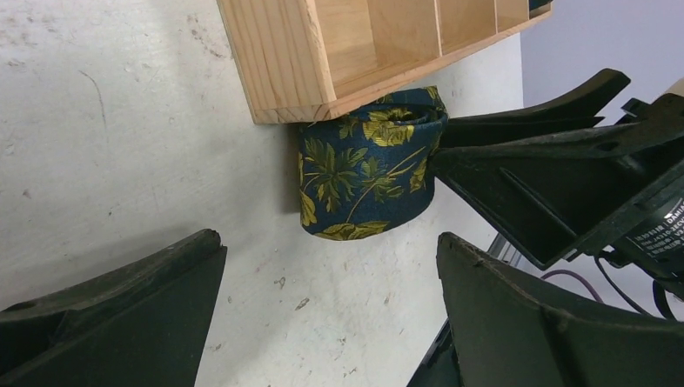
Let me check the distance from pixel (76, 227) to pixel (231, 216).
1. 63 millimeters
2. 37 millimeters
1. 63 millimeters
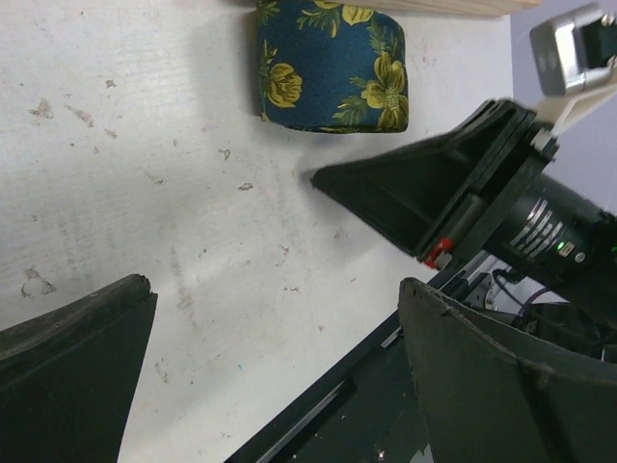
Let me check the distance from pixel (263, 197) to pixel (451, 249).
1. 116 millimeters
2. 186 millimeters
1. 116 millimeters
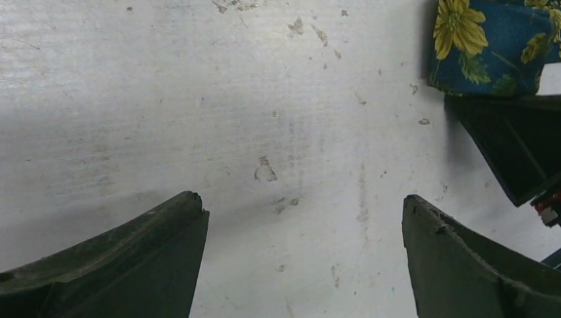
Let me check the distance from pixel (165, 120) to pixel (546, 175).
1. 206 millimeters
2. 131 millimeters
1. 206 millimeters
